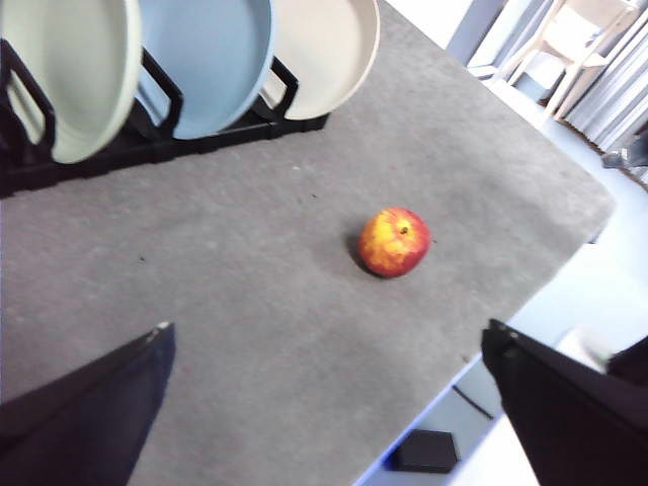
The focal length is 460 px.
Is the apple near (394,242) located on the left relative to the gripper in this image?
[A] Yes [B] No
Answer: [B]
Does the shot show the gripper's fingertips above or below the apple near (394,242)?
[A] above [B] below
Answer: [B]
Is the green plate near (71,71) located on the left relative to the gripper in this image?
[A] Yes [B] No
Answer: [A]
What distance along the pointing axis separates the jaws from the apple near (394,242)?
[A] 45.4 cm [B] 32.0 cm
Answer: [B]
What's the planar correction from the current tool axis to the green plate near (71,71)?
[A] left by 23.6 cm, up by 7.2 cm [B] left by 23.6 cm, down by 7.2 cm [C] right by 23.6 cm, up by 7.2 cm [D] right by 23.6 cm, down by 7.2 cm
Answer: [A]
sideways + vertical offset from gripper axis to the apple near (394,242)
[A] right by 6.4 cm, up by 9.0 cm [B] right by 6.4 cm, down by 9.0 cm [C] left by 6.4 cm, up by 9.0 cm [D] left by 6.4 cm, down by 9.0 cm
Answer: [B]
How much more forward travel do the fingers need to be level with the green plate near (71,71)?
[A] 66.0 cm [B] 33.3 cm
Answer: [B]
